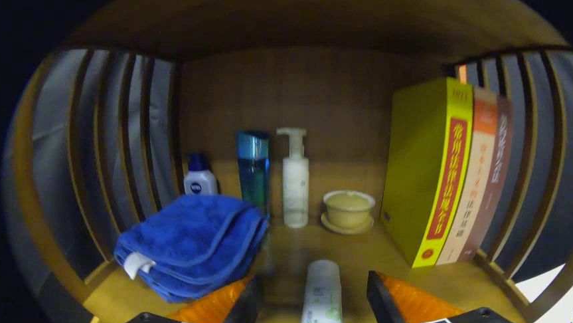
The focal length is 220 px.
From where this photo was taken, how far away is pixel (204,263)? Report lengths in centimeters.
Maybe 18.4 cm.
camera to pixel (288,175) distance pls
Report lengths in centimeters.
Around 34.3 cm.
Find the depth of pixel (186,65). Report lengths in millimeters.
I'd estimate 364 mm.
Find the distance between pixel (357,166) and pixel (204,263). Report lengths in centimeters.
It's about 29.4 cm.
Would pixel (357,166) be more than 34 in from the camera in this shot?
no
